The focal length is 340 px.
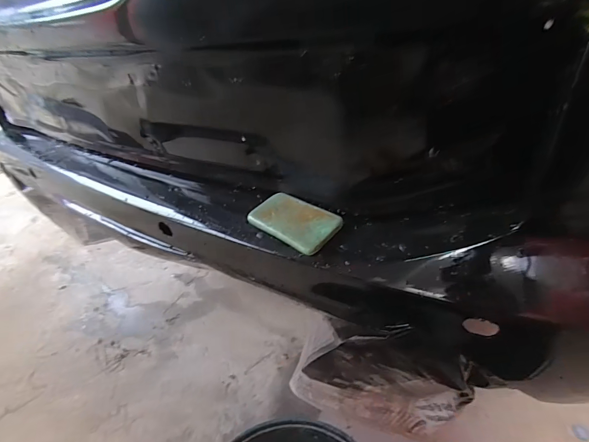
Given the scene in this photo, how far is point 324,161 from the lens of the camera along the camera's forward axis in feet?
1.305

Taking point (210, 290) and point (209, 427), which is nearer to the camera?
point (209, 427)

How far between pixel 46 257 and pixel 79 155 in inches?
44.95

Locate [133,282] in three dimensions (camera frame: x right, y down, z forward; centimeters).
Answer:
(-67.0, 25.5, 139.6)

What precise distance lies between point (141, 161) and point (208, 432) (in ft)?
2.363

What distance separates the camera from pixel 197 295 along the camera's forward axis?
1.264 metres

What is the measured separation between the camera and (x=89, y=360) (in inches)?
42.61

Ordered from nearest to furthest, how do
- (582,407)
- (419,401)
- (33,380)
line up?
(419,401) < (582,407) < (33,380)

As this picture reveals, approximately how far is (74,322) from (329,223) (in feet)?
4.089

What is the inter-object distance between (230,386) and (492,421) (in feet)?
2.246

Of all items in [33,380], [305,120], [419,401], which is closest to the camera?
[305,120]

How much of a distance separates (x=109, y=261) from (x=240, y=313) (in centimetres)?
74.0

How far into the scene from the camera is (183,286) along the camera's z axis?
1.322m

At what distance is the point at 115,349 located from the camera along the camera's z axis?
1.114 metres

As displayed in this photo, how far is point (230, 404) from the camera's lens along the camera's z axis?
930 millimetres

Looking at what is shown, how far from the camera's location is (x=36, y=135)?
831 mm

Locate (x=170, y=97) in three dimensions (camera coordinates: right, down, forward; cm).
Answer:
(-15.7, -15.6, 42.5)

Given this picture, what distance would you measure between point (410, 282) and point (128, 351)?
3.561ft

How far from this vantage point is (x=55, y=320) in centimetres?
123.7

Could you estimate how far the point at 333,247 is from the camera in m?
0.369

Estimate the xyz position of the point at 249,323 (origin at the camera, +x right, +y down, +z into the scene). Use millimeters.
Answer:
(-151, 347, 1134)

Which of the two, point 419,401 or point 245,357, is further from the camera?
point 245,357

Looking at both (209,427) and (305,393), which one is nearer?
(305,393)
